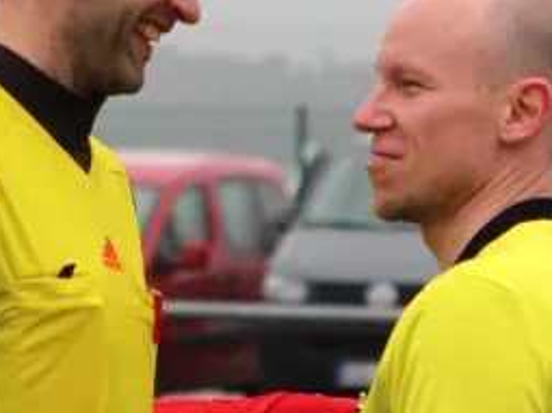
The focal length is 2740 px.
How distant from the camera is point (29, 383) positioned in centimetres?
323

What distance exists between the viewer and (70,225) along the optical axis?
3.32 m

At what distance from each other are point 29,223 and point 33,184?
61mm

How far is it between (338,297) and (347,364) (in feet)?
20.3

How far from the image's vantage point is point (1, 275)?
3221 millimetres

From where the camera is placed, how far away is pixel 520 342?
2.70m

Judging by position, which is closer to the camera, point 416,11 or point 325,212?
point 416,11

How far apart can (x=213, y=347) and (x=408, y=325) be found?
31.5 feet

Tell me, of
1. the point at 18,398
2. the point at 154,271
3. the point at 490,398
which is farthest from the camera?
the point at 154,271

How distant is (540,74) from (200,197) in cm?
1531

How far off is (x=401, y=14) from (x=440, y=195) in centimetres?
20

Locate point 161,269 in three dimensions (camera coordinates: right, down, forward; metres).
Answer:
(-0.71, 0.39, 16.92)

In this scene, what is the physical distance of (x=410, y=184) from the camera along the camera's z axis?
291 cm

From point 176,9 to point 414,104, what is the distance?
627mm

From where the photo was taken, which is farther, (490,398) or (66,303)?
(66,303)

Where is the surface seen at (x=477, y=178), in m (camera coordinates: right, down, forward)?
(0.21, -0.03, 2.88)

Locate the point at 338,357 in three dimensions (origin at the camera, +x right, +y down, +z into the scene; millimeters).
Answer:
(229, 552, 10015)

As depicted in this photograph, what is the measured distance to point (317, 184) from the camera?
17564 mm

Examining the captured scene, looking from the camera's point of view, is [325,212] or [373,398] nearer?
[373,398]

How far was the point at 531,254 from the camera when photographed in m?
2.82

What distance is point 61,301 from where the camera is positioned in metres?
3.26

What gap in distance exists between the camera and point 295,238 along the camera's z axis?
17.0m

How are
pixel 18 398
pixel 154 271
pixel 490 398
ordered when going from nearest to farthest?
pixel 490 398
pixel 18 398
pixel 154 271
